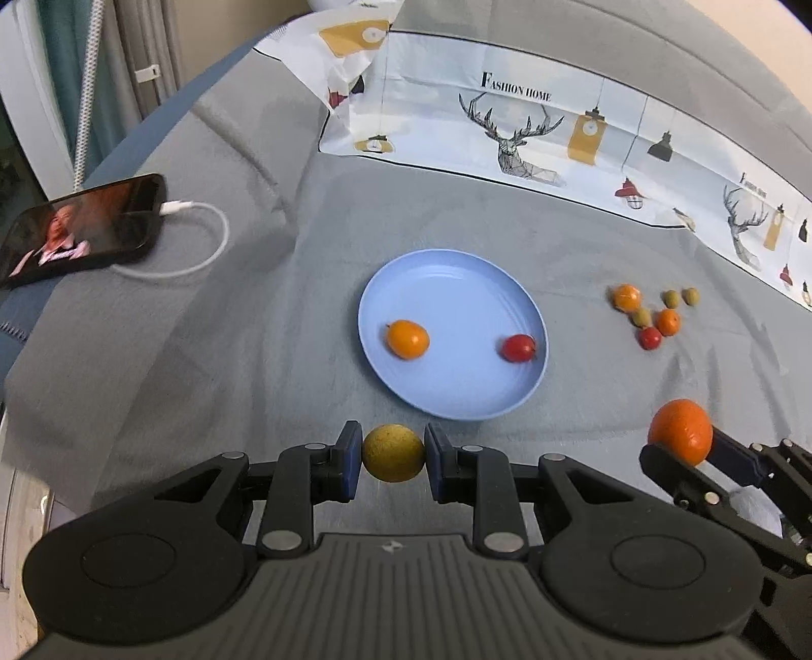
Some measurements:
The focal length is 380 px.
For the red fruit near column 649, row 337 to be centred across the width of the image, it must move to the left.
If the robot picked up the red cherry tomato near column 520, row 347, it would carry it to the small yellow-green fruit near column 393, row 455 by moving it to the left in the frame.
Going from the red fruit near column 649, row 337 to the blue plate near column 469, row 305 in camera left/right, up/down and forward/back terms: 237 mm to the left, 33 mm up and 5 mm back.
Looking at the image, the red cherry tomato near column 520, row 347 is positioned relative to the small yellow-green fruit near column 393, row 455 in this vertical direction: up.
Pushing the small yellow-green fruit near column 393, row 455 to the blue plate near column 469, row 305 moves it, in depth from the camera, farther
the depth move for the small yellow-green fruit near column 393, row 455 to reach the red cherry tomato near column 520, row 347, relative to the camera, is farther
